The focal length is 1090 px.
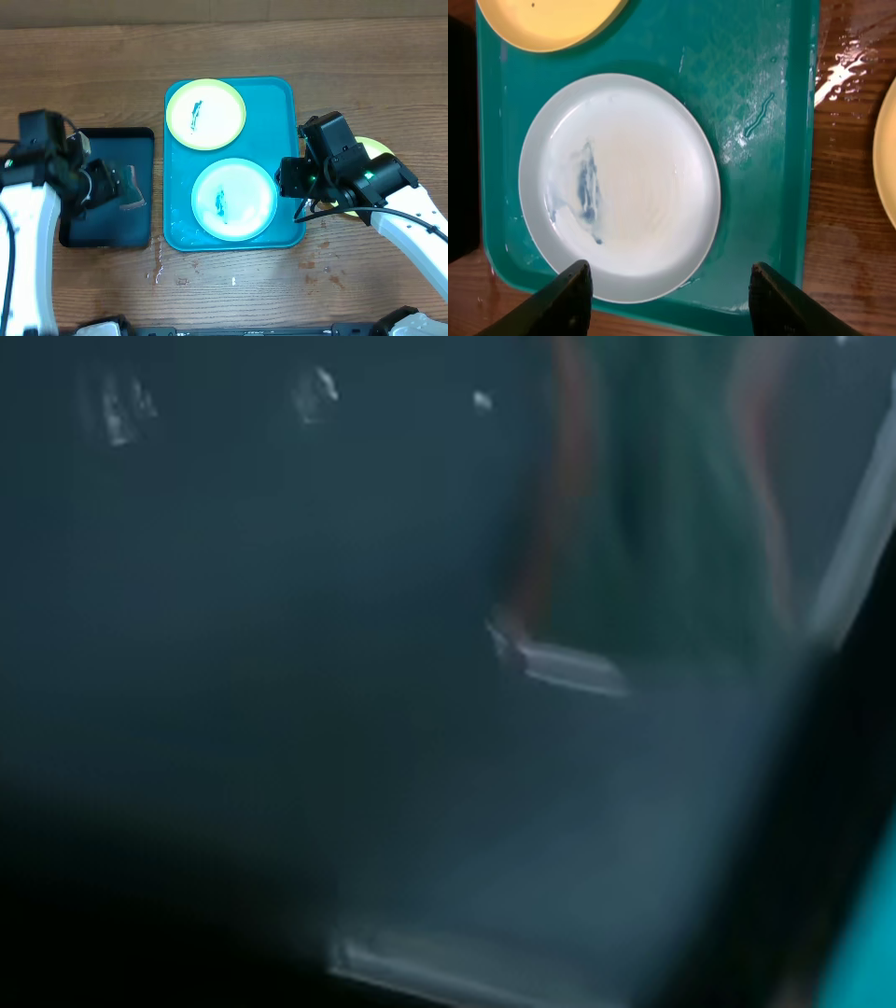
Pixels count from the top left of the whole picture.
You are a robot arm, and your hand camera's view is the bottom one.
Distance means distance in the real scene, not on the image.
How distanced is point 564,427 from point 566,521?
0.02 meters

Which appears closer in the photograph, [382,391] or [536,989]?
[382,391]

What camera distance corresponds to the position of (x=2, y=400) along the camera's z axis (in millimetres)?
213

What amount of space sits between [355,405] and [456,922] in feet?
0.37

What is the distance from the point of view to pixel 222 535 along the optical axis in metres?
0.22

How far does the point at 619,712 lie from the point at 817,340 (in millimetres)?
86

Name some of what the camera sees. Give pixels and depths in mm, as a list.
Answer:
- black tray (192, 641): 226 mm

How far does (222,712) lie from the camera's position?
23.0 centimetres

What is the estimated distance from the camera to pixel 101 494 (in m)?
0.22

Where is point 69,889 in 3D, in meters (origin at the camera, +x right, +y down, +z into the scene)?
(-0.076, 0.045, 0.243)

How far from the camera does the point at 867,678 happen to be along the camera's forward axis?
22.7 cm

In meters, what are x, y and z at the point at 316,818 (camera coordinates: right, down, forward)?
(-0.026, 0.031, 0.237)

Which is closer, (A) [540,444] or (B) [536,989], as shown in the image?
(A) [540,444]

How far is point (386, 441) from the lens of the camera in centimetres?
21.4

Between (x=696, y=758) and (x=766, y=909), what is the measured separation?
0.140ft

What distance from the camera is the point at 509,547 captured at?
0.22 metres

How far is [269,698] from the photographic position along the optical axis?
23.0 cm
